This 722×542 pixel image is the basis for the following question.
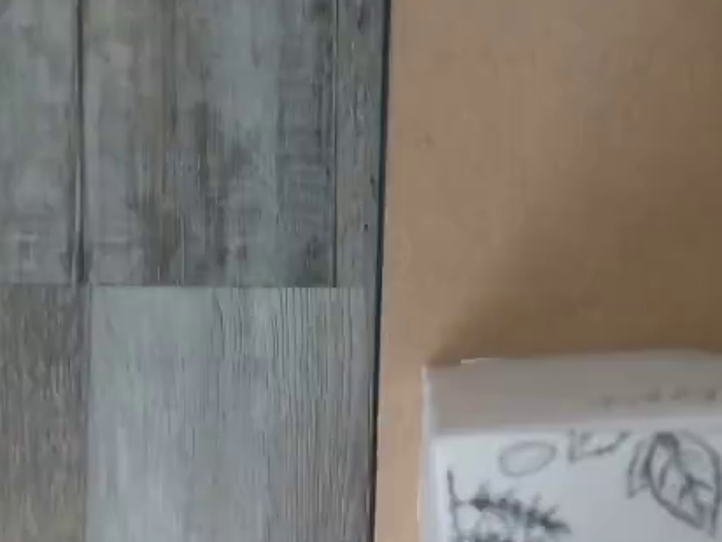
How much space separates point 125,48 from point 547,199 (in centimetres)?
16.4

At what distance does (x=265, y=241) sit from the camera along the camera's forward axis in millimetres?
359

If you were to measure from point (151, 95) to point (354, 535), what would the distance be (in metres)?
0.163

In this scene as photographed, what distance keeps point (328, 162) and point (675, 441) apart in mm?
269

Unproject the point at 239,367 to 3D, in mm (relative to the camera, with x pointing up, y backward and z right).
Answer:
(-32, -357, -41)

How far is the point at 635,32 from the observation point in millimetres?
284

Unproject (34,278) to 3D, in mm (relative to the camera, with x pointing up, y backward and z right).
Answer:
(-2, -360, -109)

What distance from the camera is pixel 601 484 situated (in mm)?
100

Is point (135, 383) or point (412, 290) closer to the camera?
point (412, 290)

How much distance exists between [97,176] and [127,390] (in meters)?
0.073

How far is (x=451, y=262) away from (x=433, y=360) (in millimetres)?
27

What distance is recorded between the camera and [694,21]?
0.283 metres

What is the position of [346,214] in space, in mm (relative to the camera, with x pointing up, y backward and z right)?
(19, -359, -5)

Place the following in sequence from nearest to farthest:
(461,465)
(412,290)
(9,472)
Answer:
(461,465) < (412,290) < (9,472)

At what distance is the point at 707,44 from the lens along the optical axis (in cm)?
28.3

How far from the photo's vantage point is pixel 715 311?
27.9 cm

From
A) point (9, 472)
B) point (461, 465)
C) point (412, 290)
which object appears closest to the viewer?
point (461, 465)

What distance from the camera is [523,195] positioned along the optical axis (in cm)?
28.3

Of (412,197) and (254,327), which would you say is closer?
(412,197)

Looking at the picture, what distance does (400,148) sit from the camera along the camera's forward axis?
0.286m

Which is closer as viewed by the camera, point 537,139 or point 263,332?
point 537,139

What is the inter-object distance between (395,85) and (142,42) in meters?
0.116

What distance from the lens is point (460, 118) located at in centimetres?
28.5
